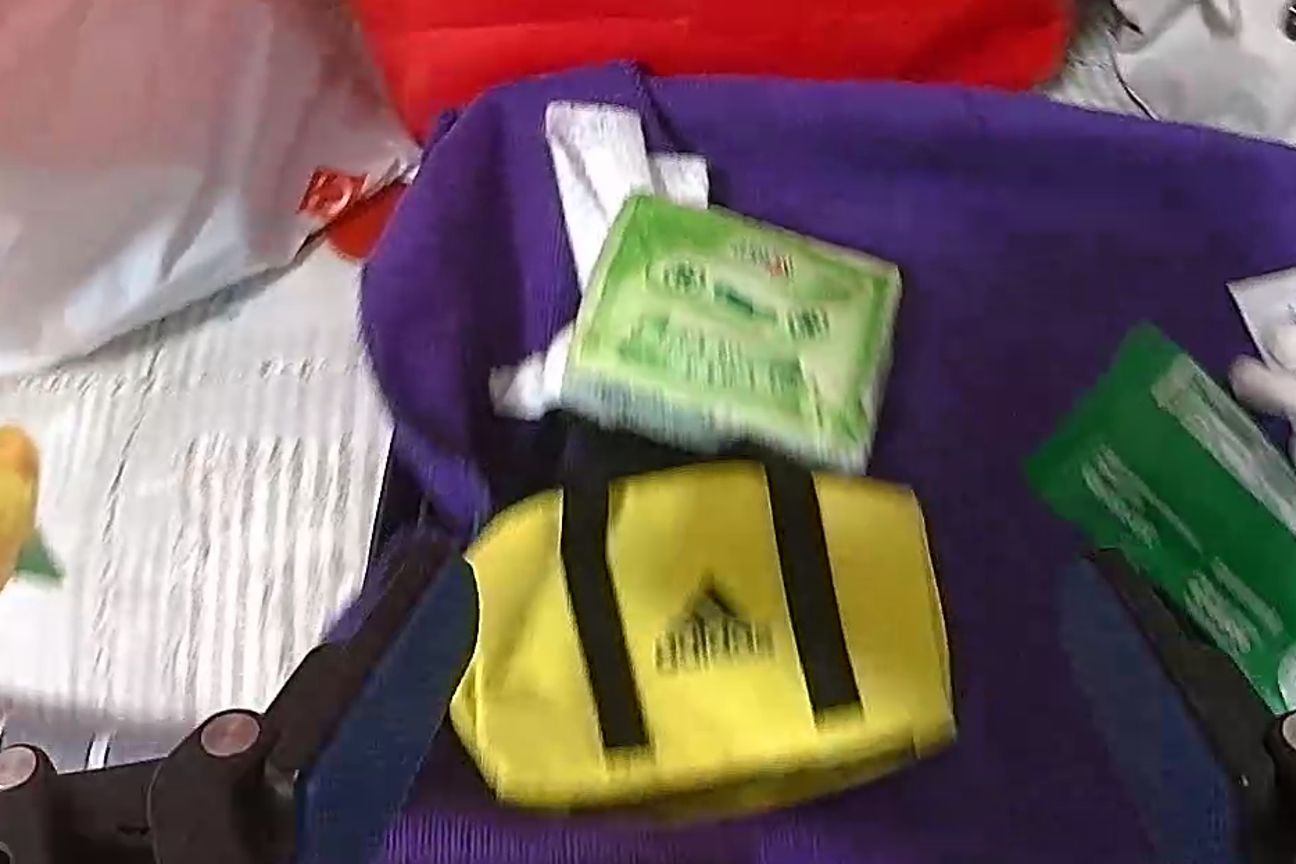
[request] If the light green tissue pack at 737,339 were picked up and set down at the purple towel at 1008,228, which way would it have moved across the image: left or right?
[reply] Right.
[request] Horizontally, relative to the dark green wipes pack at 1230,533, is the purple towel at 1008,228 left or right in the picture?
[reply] Left.
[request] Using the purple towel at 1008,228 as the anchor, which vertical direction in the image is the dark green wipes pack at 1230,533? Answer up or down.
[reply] Down.
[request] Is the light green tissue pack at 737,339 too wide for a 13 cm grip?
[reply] No.
